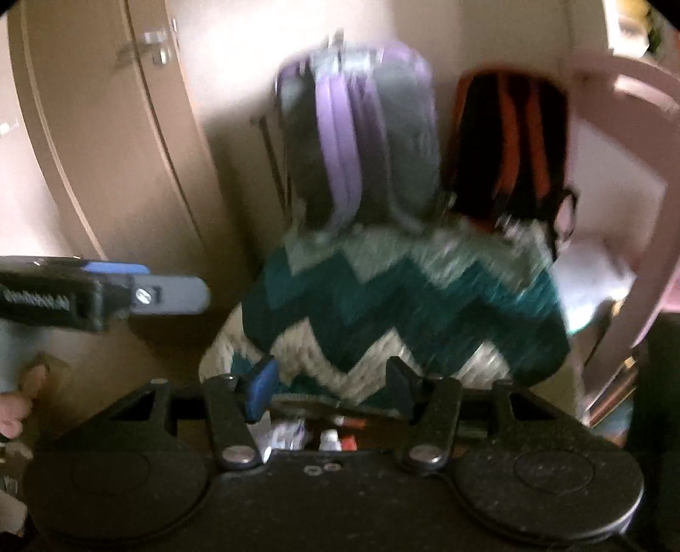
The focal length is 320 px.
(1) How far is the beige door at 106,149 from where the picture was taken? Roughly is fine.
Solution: Approx. 729 mm
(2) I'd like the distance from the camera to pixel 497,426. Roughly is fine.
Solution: Approx. 64 mm
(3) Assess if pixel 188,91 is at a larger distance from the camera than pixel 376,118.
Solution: Yep
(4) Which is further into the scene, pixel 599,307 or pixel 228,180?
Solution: Pixel 228,180
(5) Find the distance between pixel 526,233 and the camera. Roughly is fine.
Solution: Approx. 587 mm
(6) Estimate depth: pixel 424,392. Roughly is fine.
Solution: Approx. 89 mm
